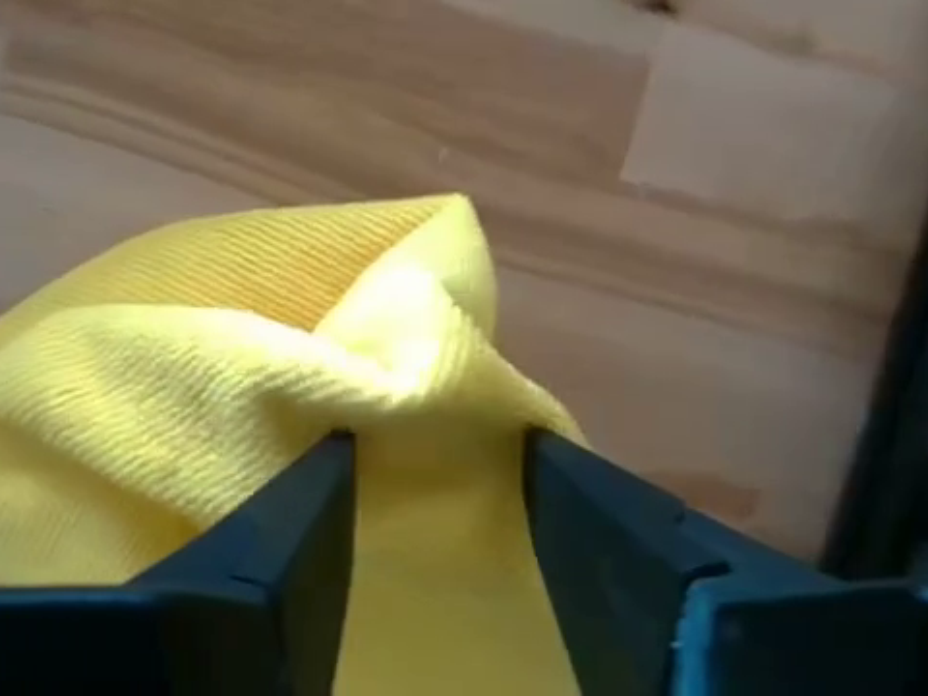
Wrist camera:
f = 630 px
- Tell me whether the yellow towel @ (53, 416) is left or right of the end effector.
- Left
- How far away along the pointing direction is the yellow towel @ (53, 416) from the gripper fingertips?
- Around 1.6cm
